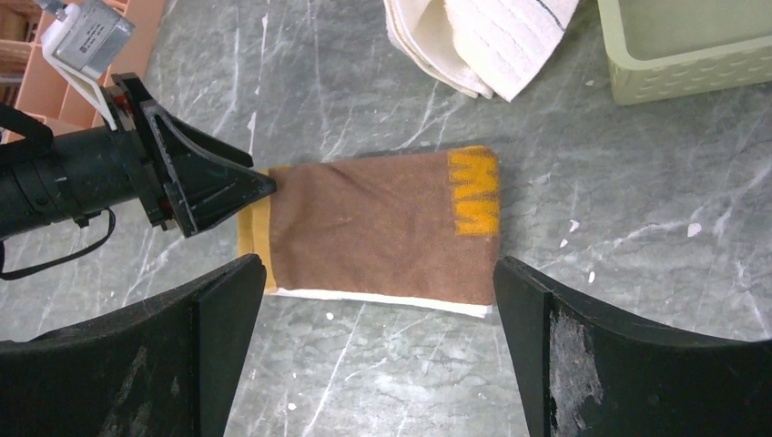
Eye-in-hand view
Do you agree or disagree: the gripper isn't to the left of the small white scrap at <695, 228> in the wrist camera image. disagree
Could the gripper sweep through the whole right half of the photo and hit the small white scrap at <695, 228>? yes
